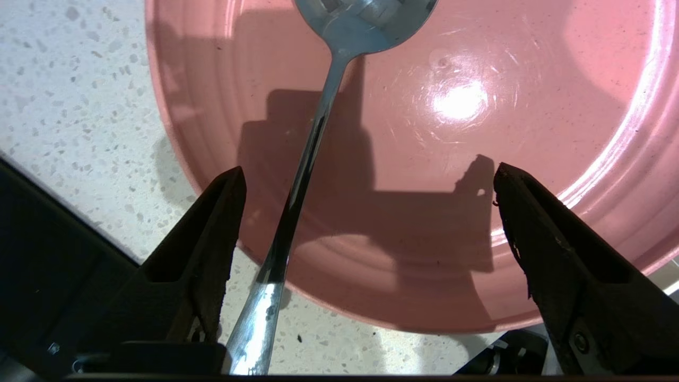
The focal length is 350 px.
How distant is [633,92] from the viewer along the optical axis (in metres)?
0.123

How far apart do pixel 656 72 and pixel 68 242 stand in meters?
0.263

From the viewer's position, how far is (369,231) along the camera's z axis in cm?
15.0

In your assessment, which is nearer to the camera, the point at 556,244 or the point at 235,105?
the point at 556,244

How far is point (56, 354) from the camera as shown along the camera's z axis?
19.0cm

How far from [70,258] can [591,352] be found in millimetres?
218

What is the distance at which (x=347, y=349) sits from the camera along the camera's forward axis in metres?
0.175

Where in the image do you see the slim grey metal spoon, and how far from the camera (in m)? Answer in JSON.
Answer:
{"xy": [302, 181], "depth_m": 0.136}

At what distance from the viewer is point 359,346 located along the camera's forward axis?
0.174 m

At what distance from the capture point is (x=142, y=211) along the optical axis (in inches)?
6.68

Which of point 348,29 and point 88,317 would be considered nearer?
point 348,29

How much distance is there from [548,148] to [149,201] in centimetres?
17.9

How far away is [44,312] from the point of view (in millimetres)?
185

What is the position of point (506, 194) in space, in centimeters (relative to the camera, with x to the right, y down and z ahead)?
(5.5, 0.0, 11.3)

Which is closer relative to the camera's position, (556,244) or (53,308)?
(556,244)

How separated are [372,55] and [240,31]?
0.173 feet

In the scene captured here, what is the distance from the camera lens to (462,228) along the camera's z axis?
0.146 meters

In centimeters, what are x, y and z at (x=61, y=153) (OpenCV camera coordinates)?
(-13.5, -2.1, 16.7)

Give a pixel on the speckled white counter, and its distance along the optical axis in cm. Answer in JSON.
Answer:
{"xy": [69, 106], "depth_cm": 16.1}
